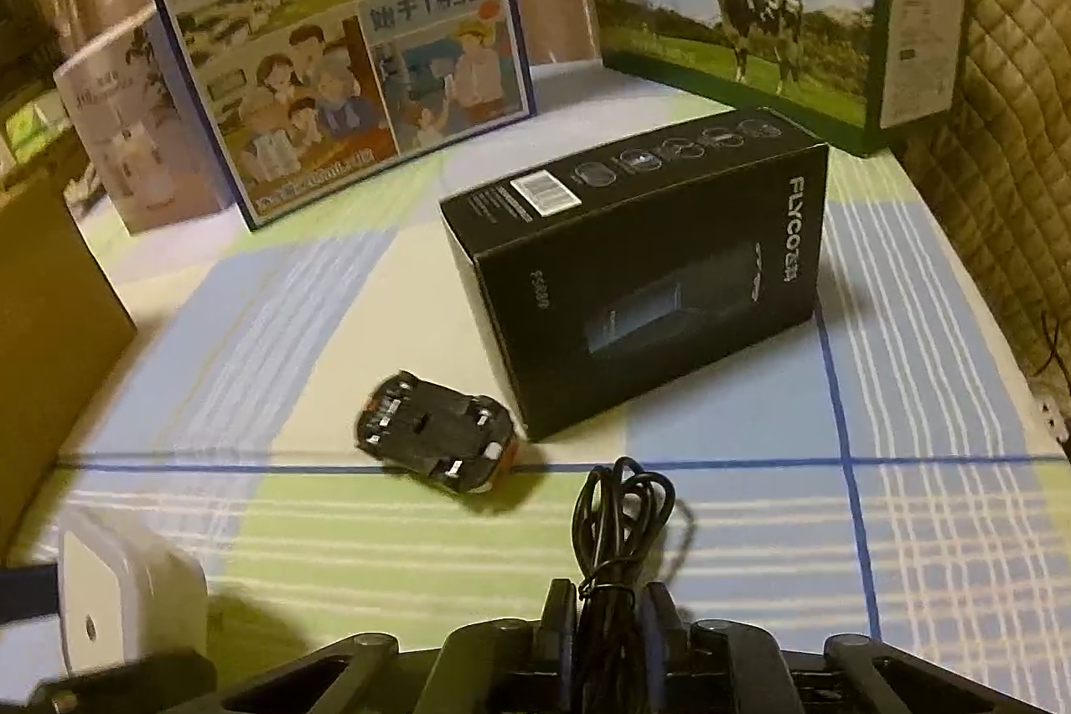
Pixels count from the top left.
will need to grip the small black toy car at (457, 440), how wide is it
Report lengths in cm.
For the small black toy car at (457, 440), the width is 3.1 cm.
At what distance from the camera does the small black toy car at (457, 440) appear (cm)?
The small black toy car at (457, 440) sits 20.0 cm from the camera.
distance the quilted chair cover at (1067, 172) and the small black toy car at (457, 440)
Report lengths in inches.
The straight-line distance between the quilted chair cover at (1067, 172) and the small black toy car at (457, 440) is 24.2 in.
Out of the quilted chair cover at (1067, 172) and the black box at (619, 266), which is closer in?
The nearer to the camera, of the quilted chair cover at (1067, 172) and the black box at (619, 266), is the black box.
